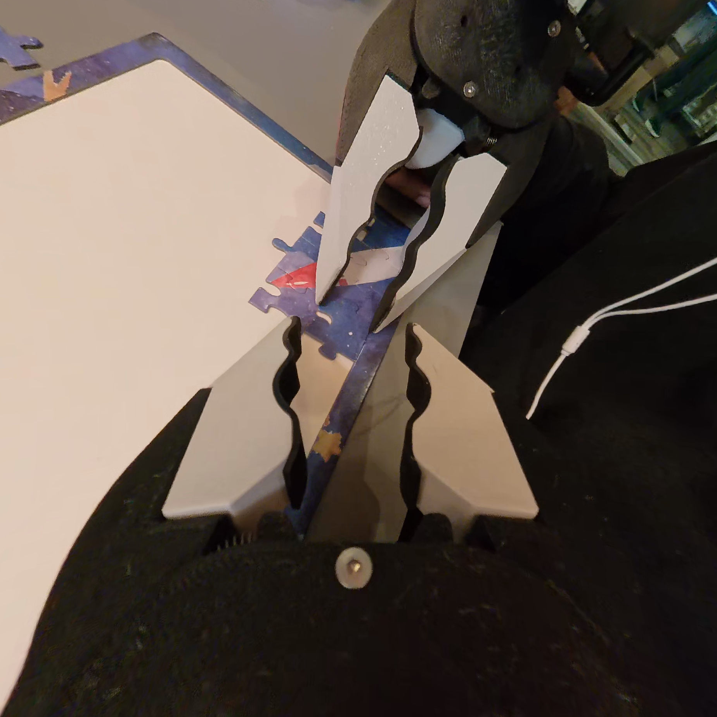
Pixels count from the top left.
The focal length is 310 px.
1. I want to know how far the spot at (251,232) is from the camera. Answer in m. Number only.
0.171
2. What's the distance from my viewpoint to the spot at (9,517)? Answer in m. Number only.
0.099
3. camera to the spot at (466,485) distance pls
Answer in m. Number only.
0.067
